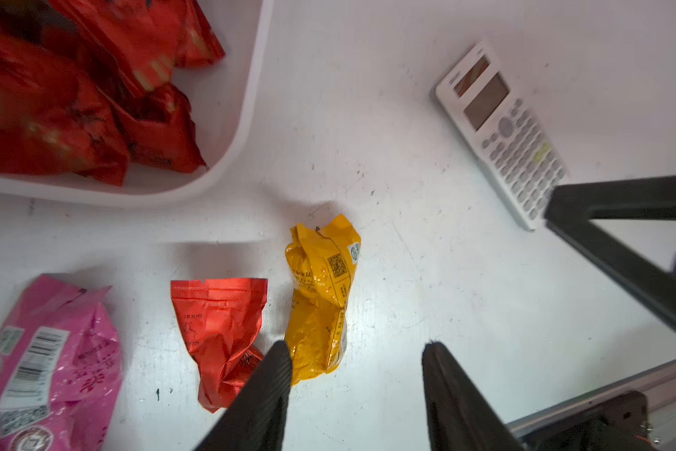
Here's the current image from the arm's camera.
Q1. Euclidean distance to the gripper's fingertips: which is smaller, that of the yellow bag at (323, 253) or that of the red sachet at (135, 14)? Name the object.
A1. the yellow bag

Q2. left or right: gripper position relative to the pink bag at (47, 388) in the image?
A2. right

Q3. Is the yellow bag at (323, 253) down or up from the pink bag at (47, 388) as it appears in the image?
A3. up

